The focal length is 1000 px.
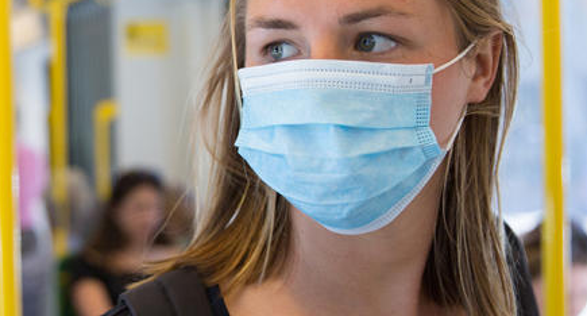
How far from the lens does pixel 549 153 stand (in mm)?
1360

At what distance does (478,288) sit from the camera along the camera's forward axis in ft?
3.83

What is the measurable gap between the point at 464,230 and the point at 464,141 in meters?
0.10

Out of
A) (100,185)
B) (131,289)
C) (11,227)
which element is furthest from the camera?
(100,185)

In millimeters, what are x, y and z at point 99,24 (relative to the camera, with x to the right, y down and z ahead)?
(-1605, -1105, 8186)

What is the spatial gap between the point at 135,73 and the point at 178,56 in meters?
0.39

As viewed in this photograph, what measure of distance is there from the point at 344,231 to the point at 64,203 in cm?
548

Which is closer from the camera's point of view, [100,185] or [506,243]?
[506,243]

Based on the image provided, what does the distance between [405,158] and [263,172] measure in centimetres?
14

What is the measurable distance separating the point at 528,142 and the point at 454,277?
11.6 feet

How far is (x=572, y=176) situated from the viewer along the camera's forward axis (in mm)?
4333

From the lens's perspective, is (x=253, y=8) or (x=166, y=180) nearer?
(x=253, y=8)

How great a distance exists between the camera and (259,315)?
100cm

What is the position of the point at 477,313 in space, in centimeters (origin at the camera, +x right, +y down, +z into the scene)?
(20, 18, 117)

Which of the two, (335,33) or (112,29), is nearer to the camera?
(335,33)

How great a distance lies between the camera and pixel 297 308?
1.03m

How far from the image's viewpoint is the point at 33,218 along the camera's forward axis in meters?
8.20

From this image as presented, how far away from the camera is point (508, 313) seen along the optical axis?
1.17 m

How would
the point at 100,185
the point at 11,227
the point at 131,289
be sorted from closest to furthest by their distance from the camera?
the point at 131,289, the point at 11,227, the point at 100,185

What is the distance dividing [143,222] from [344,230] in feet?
8.59

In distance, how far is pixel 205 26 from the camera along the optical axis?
7.90 metres

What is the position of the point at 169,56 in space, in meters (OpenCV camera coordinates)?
(-0.99, -0.82, 8.00)

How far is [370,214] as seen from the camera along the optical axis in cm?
100
